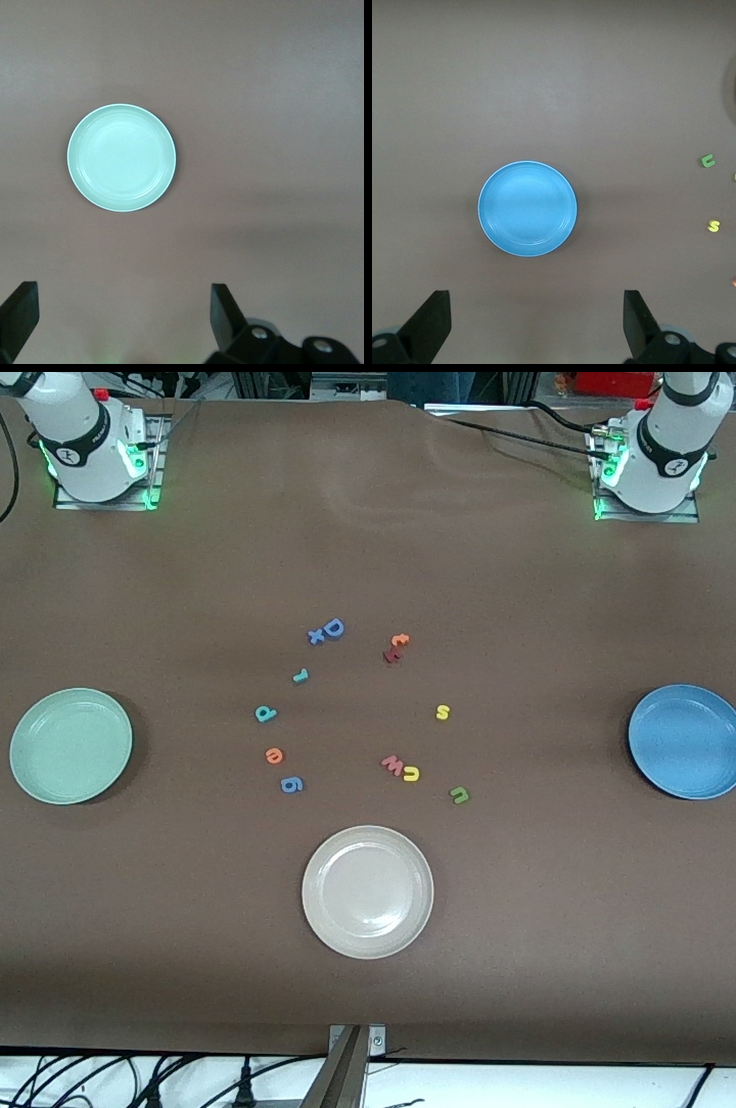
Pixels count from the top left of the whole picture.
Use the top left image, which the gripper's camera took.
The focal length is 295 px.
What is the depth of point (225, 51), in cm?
51.6
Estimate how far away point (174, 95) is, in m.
0.534
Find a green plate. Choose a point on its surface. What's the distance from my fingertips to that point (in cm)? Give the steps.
Where the fingertips would meet: pixel (127, 290), depth: about 16.4 cm
Green plate: pixel (121, 156), depth: about 55.5 cm
Forward = object depth - fingertip depth = 55.5 - 16.4 = 39.1 cm
Right of the fingertips: about -3.6 cm
Down from the fingertips: about -11.0 cm
Straight-line distance = sqrt(forward^2 + right^2 + down^2) = sqrt(39.1^2 + (-3.6)^2 + (-11.0)^2) = 40.8 cm
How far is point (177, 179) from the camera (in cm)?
56.6
